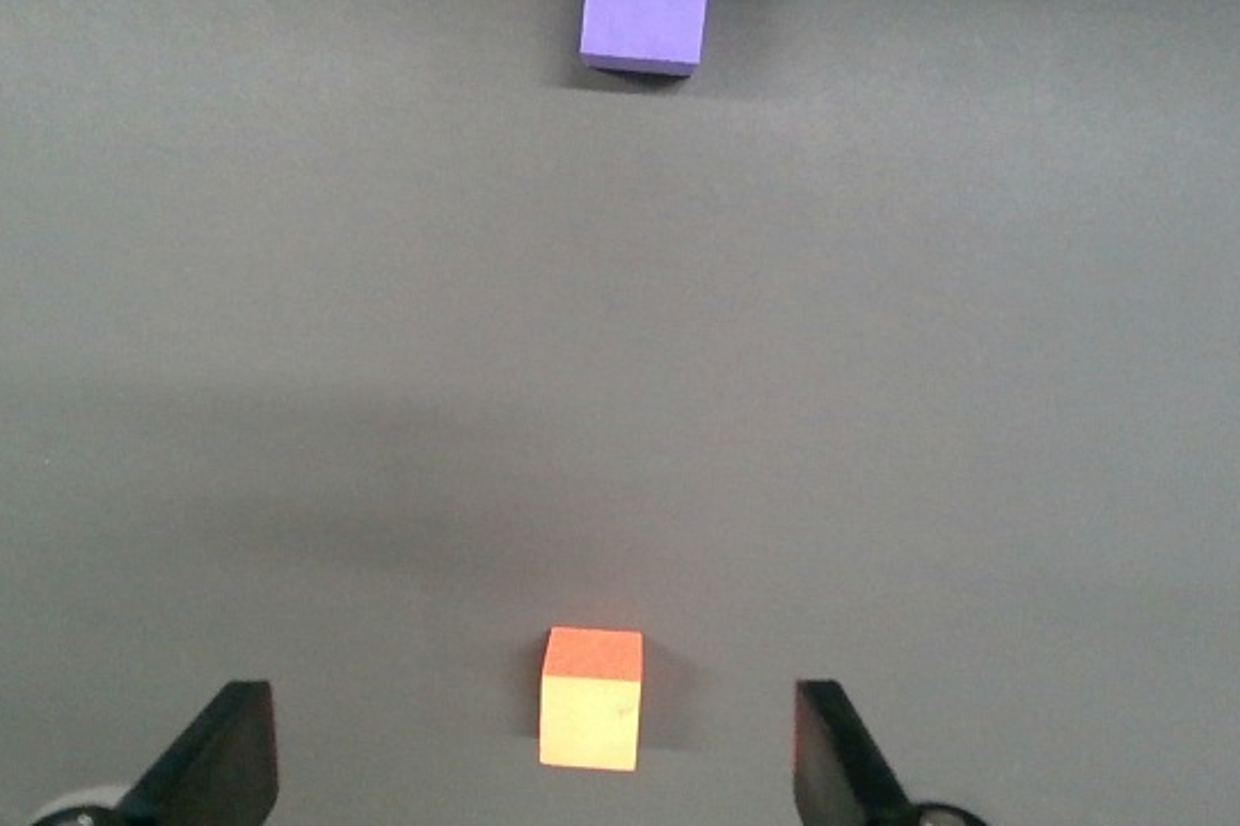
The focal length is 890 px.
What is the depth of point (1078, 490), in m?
0.546
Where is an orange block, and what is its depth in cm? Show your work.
Position in the image: (593, 664)
Endpoints: (586, 768), (595, 629)
Size in the image = sqrt((595 - 586)**2 + (768 - 629)**2) = 139 px
True size ~ 8.6 cm
Distance from the camera = focal length * true size / size in the image = 890 * 8.6 / 139 = 55.1 cm
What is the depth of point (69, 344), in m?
0.572
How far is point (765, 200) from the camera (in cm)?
51.9
